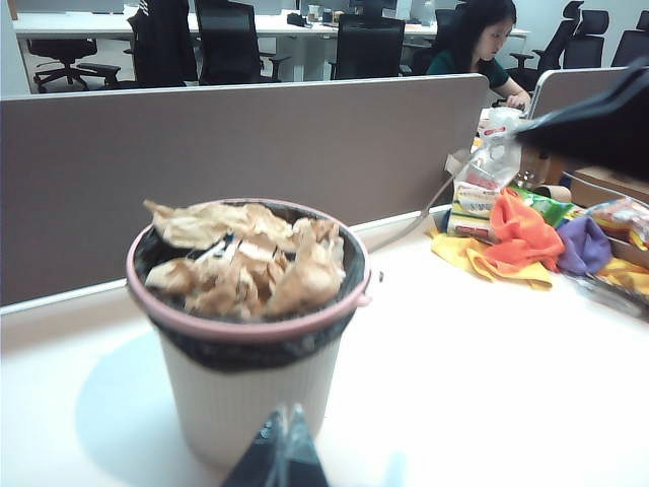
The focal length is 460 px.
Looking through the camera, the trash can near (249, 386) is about 0.454 m away.
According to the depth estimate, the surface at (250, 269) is 0.449 m from the camera.
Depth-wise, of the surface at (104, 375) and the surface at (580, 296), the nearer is the surface at (104, 375).
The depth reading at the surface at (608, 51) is 4.081 m.
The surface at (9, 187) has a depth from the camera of 0.640 m.
